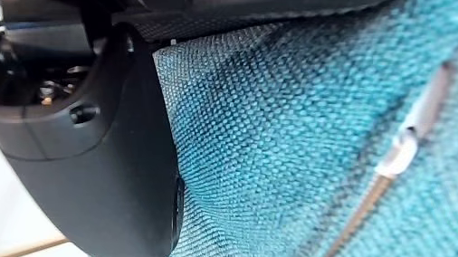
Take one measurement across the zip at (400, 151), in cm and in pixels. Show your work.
Actual span ~ 4.3 cm
Edge pixels: (343, 246), (452, 68)
Apparent span = sqrt((452 - 343)**2 + (246 - 68)**2) = 209 px
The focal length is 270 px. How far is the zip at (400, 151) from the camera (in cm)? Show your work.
Depth = focal length * actual span / apparent span = 270 * 4.3 / 209 = 5.6 cm
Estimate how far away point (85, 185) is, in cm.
6.2
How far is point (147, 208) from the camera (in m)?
0.075
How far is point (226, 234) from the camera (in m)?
0.086
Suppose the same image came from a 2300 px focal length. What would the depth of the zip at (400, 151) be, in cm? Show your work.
Depth = focal length * actual span / apparent span = 2300 * 4.3 / 209 = 47.3 cm
